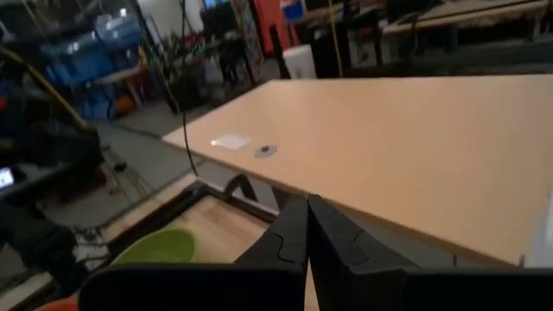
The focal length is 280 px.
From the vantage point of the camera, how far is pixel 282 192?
76.2 centimetres

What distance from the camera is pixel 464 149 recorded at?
2.046 ft

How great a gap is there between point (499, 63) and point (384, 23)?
0.978 meters

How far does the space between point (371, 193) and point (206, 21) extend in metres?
4.109

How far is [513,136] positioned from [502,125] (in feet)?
0.191

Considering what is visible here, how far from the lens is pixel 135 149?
3.480 meters

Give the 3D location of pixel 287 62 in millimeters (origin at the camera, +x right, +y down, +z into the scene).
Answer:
(112, -1143, 3409)

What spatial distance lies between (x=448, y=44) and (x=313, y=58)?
134.9cm

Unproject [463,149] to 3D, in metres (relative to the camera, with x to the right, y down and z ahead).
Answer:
(0.416, -0.015, 0.624)

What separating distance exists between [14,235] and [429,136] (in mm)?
948

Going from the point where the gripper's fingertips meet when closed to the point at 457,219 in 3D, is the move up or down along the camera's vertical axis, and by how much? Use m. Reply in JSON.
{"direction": "down", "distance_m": 0.089}

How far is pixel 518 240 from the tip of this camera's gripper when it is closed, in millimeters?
468

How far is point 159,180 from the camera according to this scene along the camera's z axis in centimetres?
257.6

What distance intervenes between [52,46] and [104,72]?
2.533 ft

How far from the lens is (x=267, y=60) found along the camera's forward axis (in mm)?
4247

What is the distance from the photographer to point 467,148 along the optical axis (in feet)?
2.056

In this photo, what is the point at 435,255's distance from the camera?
1.537 feet

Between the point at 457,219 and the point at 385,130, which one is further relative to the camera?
the point at 385,130

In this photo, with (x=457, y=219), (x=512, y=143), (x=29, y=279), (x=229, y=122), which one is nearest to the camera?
(x=457, y=219)

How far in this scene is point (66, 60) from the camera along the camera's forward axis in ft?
14.626

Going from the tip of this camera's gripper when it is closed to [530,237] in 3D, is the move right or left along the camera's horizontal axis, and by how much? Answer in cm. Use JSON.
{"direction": "right", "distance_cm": 36.2}

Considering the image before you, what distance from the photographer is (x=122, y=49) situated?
4.722 metres

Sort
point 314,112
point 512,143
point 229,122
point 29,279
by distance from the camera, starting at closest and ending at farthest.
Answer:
1. point 512,143
2. point 29,279
3. point 314,112
4. point 229,122

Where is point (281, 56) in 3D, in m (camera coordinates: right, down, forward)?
(0.040, -1.263, 3.537)

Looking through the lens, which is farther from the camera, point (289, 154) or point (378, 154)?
point (289, 154)

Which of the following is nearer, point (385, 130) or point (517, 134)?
point (517, 134)

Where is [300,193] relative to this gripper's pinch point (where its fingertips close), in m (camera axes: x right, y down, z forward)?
(0.043, 0.071, 0.568)
